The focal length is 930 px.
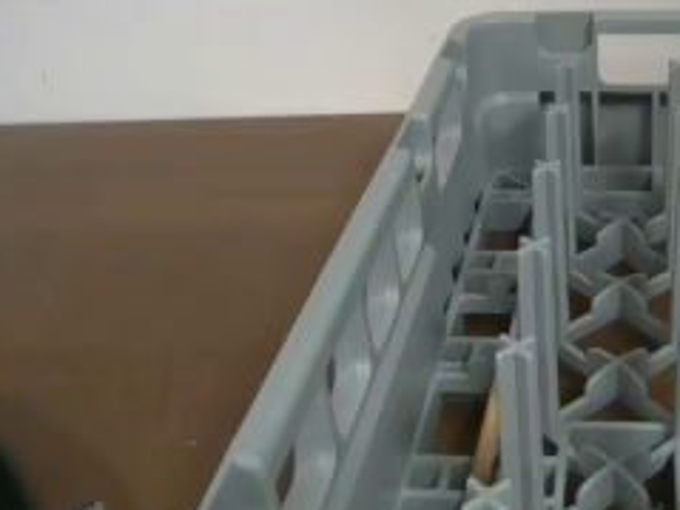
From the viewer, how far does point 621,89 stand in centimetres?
46.8

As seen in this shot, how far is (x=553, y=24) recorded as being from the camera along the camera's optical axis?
0.468 meters

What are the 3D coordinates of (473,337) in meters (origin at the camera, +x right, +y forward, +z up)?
(0.056, 0.381, -0.034)

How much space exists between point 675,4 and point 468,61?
0.637 feet

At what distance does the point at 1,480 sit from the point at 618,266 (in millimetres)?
266

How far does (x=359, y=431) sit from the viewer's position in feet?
0.925

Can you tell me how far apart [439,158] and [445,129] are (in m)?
0.019

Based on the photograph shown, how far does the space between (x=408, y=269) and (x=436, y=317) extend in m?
0.045

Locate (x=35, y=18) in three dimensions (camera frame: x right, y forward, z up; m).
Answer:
(-0.192, 0.655, 0.155)

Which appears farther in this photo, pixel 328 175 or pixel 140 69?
pixel 140 69

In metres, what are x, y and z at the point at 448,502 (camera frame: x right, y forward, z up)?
(0.037, 0.312, -0.083)

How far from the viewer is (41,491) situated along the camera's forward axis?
375 mm

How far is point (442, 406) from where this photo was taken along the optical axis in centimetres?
36.7

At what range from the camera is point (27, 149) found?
660 mm

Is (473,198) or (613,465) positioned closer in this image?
(613,465)

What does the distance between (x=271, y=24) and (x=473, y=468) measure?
0.392m

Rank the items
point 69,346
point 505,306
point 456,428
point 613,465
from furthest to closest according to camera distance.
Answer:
point 69,346, point 505,306, point 456,428, point 613,465

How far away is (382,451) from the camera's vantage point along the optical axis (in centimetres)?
29.5

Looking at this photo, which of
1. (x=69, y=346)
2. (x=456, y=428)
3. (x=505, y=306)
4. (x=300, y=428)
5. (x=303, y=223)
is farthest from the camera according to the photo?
(x=303, y=223)

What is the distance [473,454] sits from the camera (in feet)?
1.115

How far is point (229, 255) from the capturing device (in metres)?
0.503

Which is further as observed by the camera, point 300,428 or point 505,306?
point 505,306

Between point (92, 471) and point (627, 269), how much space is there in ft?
0.788
